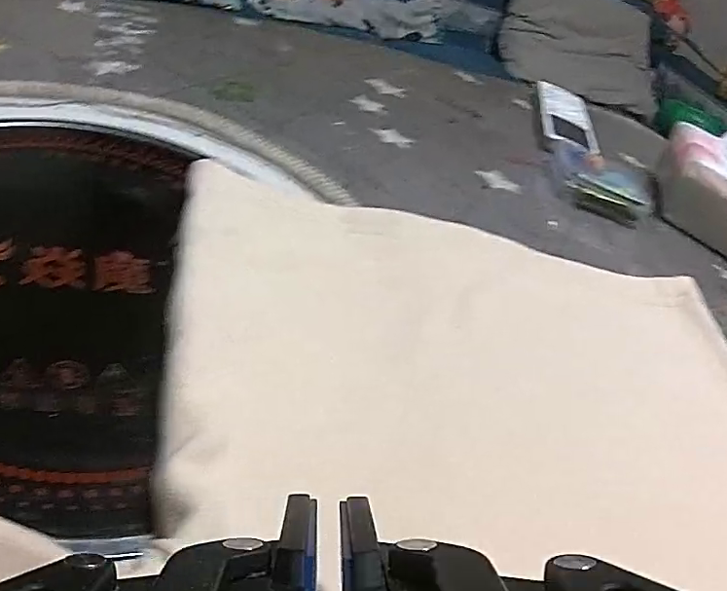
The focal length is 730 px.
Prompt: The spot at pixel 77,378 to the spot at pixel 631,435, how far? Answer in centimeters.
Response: 21.0 centimeters

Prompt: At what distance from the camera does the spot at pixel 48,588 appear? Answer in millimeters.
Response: 84 millimeters

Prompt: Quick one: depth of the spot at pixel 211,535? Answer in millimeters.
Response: 179 millimeters

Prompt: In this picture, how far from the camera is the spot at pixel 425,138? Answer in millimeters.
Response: 465 millimeters

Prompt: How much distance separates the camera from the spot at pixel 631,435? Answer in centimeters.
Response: 27.6 centimeters

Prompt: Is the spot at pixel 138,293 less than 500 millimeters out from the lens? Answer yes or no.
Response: Yes

